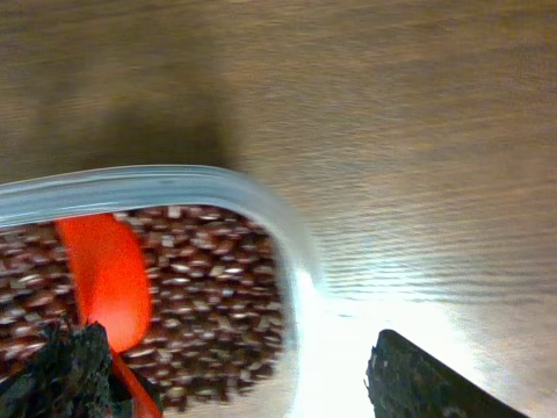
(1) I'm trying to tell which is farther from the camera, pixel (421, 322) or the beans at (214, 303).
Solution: I think pixel (421, 322).
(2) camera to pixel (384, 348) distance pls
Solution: About 9.0cm.
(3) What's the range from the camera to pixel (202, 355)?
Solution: Pixel (202, 355) sits about 15.8cm away.
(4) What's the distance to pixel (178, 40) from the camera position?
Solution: That's 16.4cm.
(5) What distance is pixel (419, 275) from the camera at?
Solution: Approximately 20.7cm.
